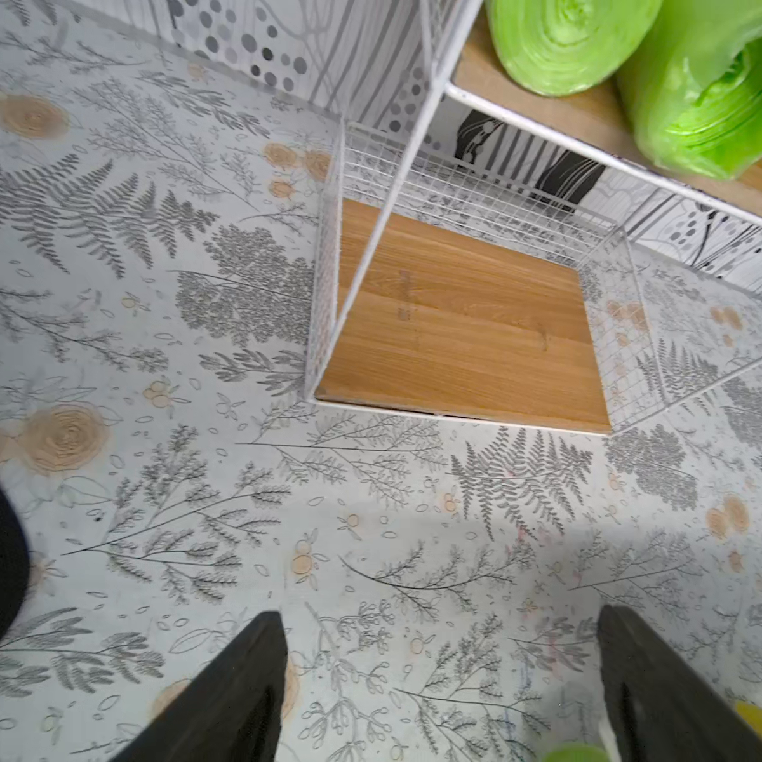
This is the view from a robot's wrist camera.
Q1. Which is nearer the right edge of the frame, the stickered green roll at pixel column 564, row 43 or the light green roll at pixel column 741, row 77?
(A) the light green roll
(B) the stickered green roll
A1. (A) the light green roll

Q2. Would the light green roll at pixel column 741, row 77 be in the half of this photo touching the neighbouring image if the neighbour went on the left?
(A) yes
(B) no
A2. (B) no

